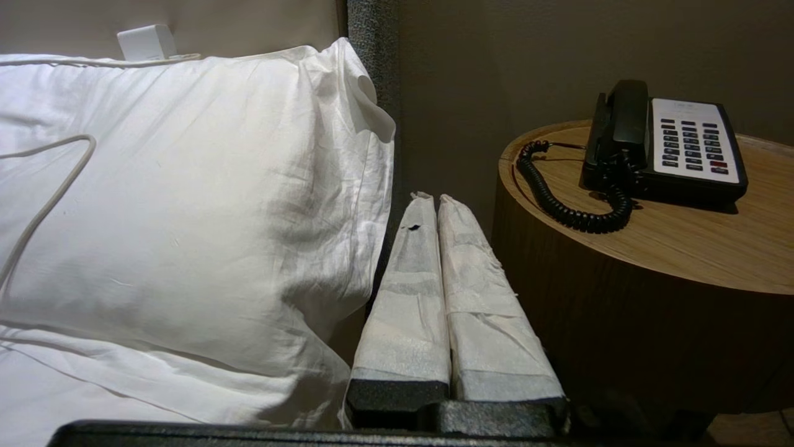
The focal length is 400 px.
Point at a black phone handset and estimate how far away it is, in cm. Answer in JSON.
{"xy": [629, 166], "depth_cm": 42.3}
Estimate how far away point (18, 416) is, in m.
0.25
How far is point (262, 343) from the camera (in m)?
0.27
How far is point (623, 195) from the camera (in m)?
0.42
